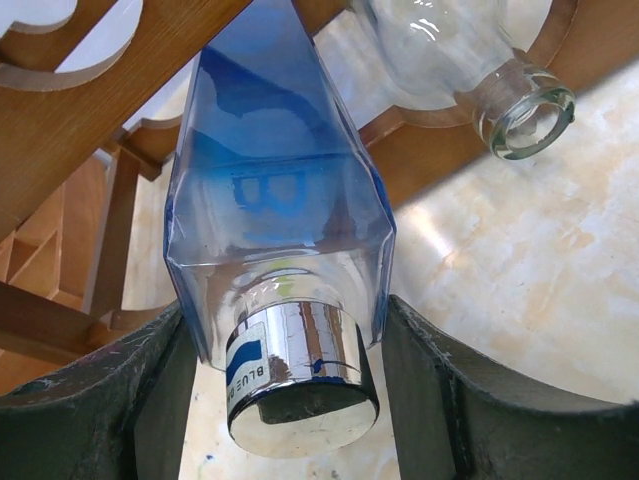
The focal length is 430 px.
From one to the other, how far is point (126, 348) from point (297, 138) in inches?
2.85

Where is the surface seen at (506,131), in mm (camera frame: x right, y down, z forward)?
(64, -37, 149)

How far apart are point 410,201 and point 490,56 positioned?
0.072 meters

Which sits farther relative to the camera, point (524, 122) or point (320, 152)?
point (524, 122)

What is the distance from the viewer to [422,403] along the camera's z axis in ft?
0.332

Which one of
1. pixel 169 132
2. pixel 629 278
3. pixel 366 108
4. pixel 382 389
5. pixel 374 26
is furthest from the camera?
pixel 169 132

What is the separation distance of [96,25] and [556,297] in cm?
34.2

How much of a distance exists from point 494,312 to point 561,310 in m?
0.022

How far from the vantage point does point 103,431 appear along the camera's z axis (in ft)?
0.223

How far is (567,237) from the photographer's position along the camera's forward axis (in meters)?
0.161

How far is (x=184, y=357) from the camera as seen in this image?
0.116 meters

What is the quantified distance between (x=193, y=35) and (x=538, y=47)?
0.131 m

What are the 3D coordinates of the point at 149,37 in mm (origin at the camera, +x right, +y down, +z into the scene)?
(-51, -60, 127)

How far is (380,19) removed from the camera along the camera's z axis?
7.48 inches

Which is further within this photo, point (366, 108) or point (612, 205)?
point (366, 108)

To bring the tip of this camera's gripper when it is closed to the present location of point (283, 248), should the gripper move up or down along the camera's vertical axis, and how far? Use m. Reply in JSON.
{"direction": "up", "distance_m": 0.019}

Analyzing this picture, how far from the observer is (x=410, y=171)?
19.2 cm

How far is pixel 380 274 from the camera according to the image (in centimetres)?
12.0

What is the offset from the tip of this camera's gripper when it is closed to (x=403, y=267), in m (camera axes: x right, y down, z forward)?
(0.046, -0.009, 0.048)

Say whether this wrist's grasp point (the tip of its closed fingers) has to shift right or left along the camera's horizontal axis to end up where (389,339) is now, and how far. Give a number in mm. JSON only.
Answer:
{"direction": "right", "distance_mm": 30}

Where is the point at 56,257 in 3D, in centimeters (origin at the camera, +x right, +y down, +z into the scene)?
(-20.7, 1.4, 33.1)

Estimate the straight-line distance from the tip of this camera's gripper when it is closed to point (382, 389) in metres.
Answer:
0.059

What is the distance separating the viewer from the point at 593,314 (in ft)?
0.473

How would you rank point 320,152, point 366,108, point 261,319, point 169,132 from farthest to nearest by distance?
point 169,132 → point 366,108 → point 320,152 → point 261,319

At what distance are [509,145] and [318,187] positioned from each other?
0.078 meters

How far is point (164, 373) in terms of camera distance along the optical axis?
9.8 cm

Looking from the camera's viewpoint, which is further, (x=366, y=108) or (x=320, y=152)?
(x=366, y=108)
